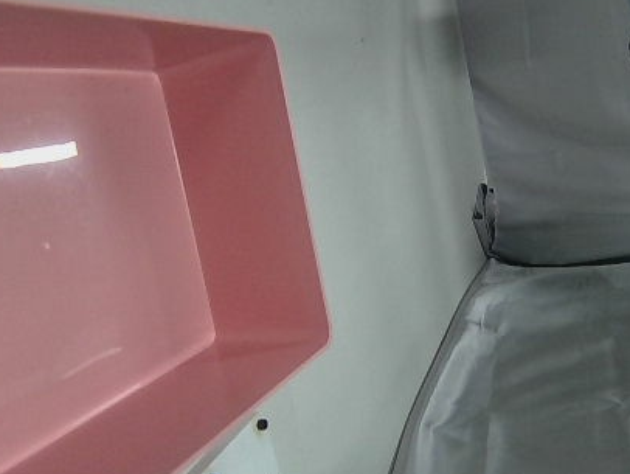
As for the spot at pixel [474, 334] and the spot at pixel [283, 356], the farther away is the spot at pixel [474, 334].
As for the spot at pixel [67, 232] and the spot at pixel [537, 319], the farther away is the spot at pixel [537, 319].
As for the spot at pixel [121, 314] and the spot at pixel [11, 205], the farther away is the spot at pixel [121, 314].
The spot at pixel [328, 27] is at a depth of 0.869 metres.
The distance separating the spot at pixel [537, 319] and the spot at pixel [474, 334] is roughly 0.144 metres.
